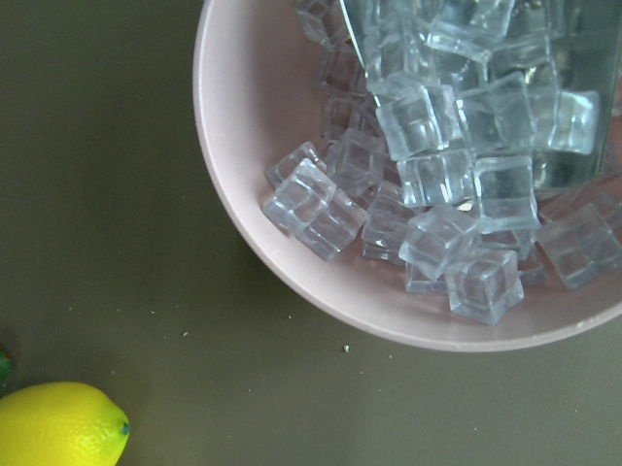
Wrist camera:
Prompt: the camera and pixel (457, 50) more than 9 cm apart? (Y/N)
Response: Y

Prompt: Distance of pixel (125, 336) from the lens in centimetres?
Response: 29 cm

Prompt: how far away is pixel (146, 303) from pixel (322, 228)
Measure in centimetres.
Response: 14 cm

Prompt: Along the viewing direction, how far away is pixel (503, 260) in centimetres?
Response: 18 cm

